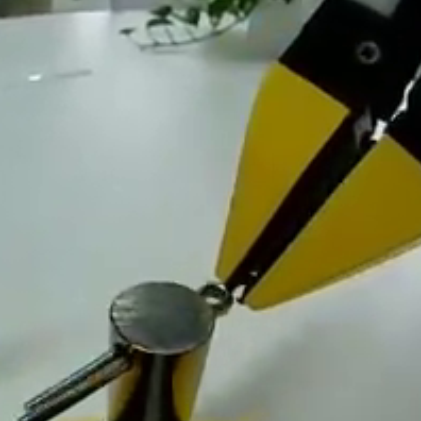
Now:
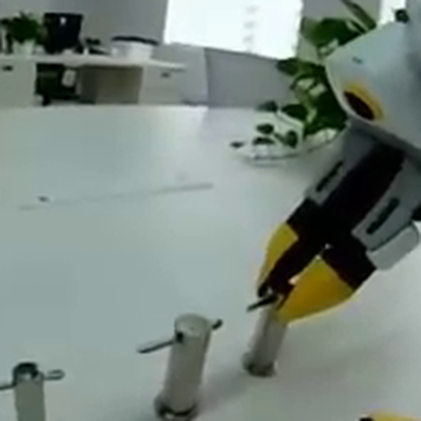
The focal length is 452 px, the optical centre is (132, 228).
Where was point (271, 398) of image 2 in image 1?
hidden
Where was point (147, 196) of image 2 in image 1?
[4, 89]
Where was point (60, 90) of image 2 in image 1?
out of view
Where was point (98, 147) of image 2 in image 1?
out of view
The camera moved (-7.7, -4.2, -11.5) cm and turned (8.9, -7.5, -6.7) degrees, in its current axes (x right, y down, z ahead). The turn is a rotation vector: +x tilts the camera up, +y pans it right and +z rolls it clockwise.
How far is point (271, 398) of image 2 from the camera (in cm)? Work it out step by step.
In image 1: hidden, so can't triangulate
Depth by eye ~ 26.6 cm
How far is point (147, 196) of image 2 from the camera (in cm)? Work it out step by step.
In image 1: (4, 89)
Lens distortion: too large to triangulate
Depth by eye ~ 57.6 cm
